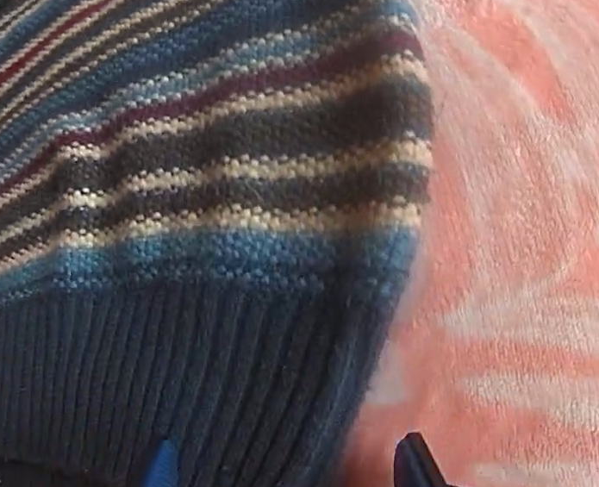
[request] distance from camera to the sweater located at (155, 110) in millimeters? A rough figure will do.
[reply] approximately 208 mm
[request] what depth is point (315, 422) at
[millimeters] A rough figure will do.
[reply] approximately 137 mm
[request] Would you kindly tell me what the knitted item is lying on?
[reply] A pink and white fabric
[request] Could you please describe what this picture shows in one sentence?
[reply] A striped knitted garment with a dark ribbed edge lies on a soft pink and white fabric, with two dark gripper tips visible at the bottom.
[request] What's the camera depth reading for point (514, 374) in millimeters? A rough figure will do.
[reply] approximately 121 mm
[request] Point (549, 89) is less than 300 mm from camera, true? Return a boolean.
[reply] true
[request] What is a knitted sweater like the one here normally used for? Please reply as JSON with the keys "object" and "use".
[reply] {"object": "knitted sweater", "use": "worn on the upper body to keep warm"}
